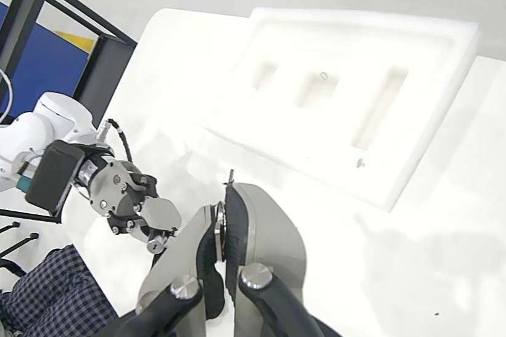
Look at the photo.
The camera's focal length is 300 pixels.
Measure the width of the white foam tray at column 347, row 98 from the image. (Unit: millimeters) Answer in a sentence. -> The width of the white foam tray at column 347, row 98 is 208 millimeters.
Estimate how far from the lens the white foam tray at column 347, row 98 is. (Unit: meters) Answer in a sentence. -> The white foam tray at column 347, row 98 is at a depth of 0.350 meters.
